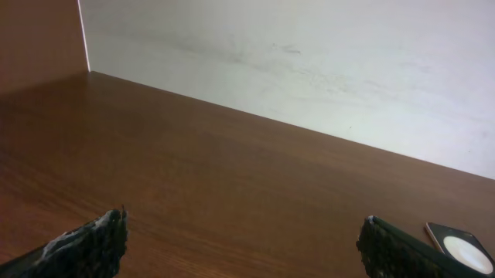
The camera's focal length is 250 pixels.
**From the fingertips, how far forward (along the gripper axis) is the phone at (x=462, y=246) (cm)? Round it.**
18 cm.

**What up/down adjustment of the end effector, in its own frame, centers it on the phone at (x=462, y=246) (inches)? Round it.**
9 in down.

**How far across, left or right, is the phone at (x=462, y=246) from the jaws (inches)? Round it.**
12 in right.

